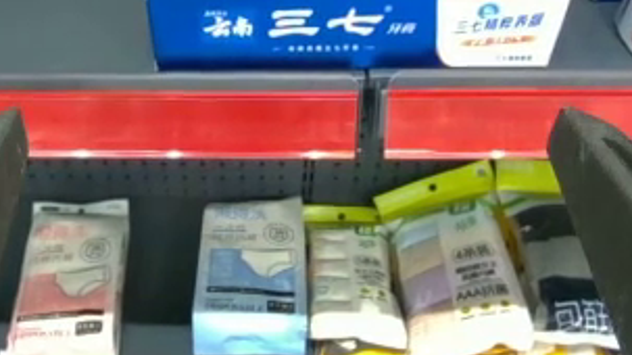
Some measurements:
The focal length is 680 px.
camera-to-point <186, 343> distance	74.4 cm
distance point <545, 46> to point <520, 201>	43.2 cm
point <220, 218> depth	80.7 cm
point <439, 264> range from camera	77.7 cm
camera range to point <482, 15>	38.1 cm
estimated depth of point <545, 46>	40.1 cm
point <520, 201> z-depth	81.0 cm
